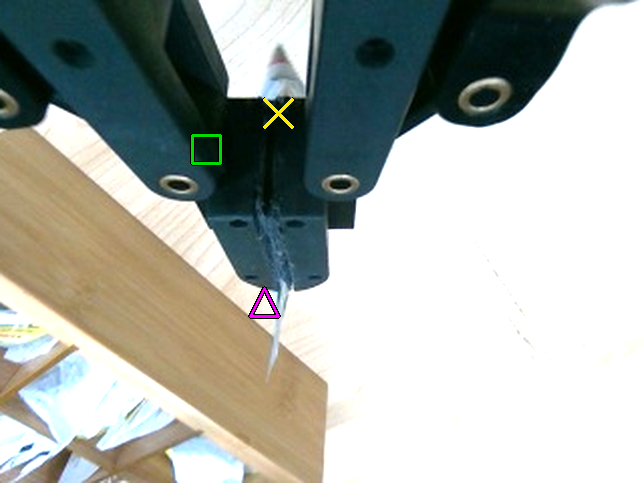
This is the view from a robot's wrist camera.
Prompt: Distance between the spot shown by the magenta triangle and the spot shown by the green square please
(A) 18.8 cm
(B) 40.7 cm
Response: A

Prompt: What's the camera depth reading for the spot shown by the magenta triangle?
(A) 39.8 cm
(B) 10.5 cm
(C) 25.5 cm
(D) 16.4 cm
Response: C

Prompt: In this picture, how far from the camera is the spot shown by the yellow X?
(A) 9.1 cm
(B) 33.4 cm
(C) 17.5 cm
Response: A

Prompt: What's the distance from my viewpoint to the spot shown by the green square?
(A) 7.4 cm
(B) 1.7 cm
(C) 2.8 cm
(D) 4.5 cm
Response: A

